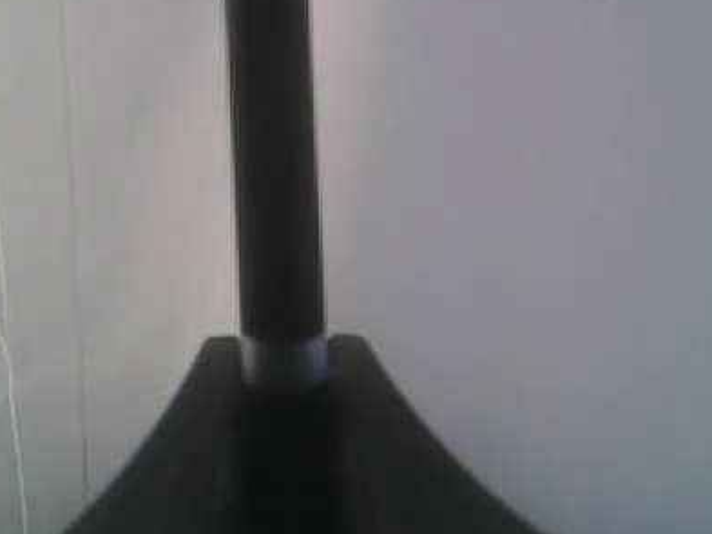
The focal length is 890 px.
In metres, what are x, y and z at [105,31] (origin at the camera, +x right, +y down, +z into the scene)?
(-0.156, -0.146, 0.535)

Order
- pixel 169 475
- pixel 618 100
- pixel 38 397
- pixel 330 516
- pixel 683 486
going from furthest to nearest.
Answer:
pixel 38 397 > pixel 683 486 > pixel 618 100 > pixel 330 516 > pixel 169 475

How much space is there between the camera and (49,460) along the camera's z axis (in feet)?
2.048

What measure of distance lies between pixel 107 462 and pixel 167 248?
6.26 inches

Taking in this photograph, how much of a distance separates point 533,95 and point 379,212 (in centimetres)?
10.6

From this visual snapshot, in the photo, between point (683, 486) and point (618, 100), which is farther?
point (683, 486)

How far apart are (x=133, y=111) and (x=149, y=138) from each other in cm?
2.0

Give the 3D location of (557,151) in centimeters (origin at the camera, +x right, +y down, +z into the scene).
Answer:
(10.5, -6.1, 47.7)

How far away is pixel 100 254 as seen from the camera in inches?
22.68

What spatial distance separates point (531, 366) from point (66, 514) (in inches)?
13.43

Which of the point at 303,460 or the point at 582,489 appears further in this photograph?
the point at 582,489

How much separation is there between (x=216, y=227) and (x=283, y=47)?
1.529 feet

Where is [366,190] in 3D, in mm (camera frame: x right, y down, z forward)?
(6, -43, 510)

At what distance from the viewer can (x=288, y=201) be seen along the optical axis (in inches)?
3.69

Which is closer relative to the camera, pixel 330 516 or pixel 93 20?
pixel 330 516

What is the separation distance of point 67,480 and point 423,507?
59.5 centimetres

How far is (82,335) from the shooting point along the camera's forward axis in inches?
23.40

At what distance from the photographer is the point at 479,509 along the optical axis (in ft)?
0.263

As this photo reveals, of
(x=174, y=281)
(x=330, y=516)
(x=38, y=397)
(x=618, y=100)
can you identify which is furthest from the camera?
(x=38, y=397)

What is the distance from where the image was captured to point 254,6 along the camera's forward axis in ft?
0.292

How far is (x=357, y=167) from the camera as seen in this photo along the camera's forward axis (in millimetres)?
508

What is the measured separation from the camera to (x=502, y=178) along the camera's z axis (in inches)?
19.21

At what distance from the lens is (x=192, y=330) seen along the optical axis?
0.571 m
